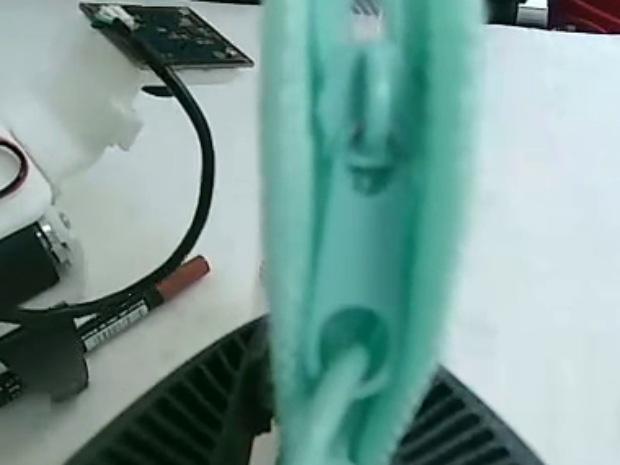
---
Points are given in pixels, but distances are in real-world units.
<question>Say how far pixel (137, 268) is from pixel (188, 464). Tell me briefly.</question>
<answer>The distance is about 23.0 cm.</answer>
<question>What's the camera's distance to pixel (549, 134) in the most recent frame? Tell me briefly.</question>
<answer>39.9 cm, roughly.</answer>
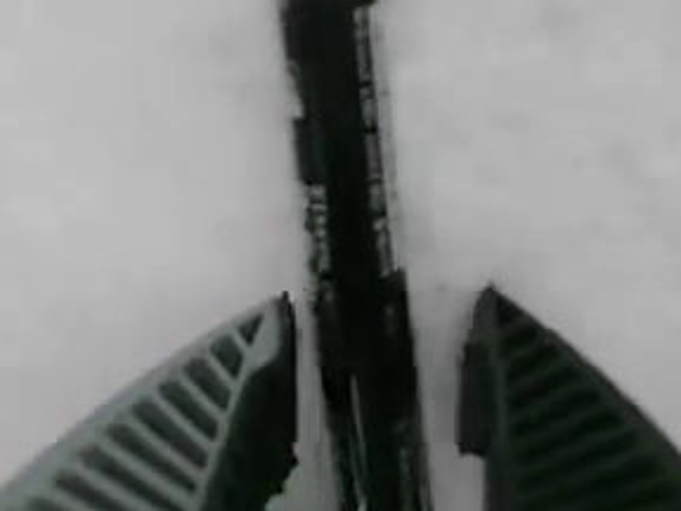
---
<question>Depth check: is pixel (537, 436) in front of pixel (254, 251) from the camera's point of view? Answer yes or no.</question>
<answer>Yes.</answer>
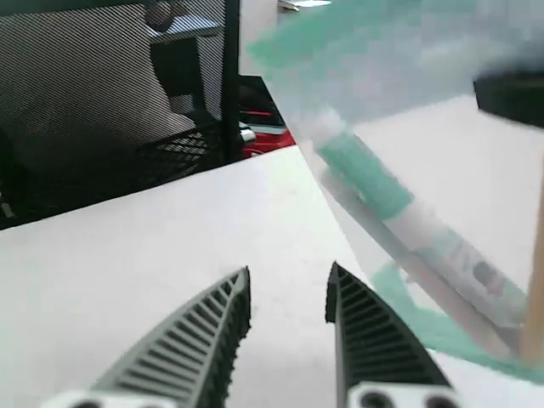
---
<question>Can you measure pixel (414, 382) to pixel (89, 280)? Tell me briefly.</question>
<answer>Best guess: 37.9 cm.</answer>
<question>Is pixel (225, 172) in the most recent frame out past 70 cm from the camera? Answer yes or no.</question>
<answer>No.</answer>
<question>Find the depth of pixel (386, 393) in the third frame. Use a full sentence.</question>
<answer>The camera is 7.5 cm from pixel (386, 393) in the third frame.</answer>
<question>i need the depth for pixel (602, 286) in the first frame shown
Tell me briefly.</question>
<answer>Its depth is about 31.9 cm.</answer>
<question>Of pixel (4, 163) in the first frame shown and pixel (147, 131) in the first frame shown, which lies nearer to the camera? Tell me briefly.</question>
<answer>That's pixel (4, 163) in the first frame shown.</answer>
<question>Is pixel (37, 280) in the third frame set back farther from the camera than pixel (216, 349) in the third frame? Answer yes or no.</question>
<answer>Yes.</answer>
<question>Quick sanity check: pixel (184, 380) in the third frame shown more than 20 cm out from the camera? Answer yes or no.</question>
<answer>No.</answer>
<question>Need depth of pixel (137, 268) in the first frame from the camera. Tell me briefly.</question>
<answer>32.3 cm or so.</answer>
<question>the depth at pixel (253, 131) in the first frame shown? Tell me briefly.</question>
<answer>Around 39.5 cm.</answer>
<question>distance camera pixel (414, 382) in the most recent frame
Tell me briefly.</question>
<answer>About 8.1 cm.</answer>
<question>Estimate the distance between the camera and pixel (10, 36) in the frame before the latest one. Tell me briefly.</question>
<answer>Estimated at 12.0 cm.</answer>
